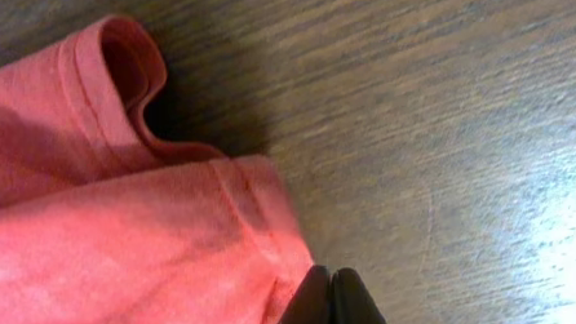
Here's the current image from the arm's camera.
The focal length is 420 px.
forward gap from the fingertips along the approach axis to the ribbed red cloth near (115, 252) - 1.3 cm
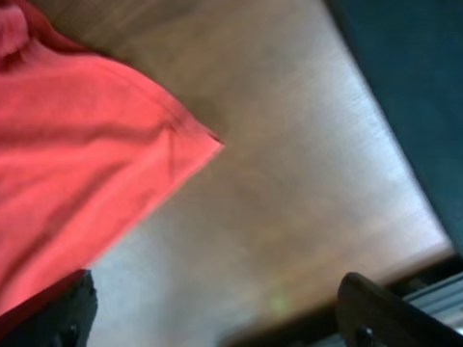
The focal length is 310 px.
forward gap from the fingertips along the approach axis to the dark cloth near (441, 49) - 12.8 cm
